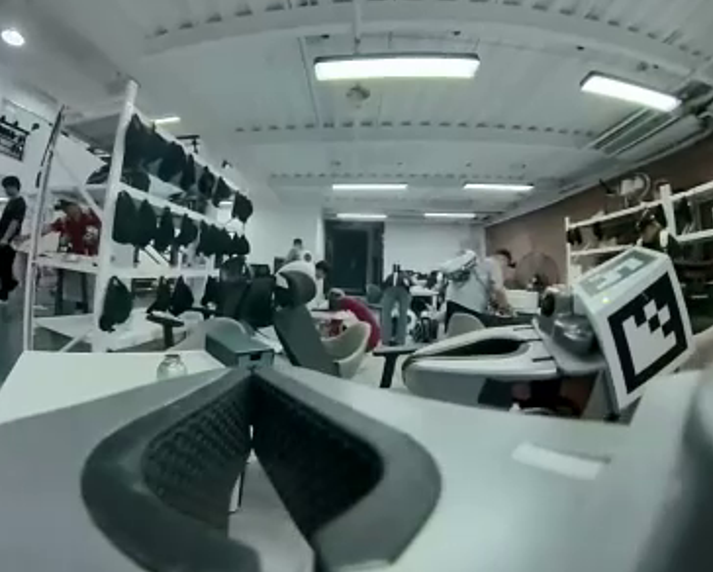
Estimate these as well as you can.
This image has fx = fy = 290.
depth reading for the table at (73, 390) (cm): 49
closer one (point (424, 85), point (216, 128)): point (424, 85)
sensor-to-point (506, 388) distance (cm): 19
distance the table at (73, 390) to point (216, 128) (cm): 373
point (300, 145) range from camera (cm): 379
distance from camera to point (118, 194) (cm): 102
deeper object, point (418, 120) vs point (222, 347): point (418, 120)
